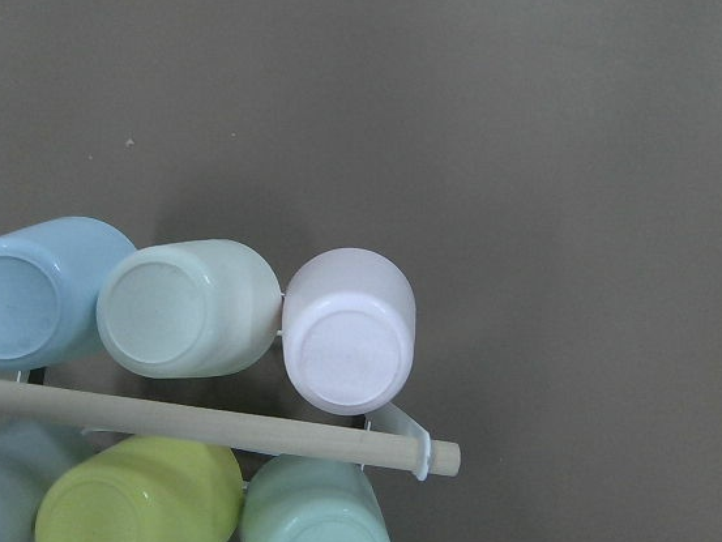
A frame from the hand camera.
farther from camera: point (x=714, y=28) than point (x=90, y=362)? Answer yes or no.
yes
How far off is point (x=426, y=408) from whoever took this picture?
43.1 cm
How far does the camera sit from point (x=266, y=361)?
41.8 cm
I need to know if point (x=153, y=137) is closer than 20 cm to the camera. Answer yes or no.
no
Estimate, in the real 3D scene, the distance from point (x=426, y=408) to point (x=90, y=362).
23.1 cm
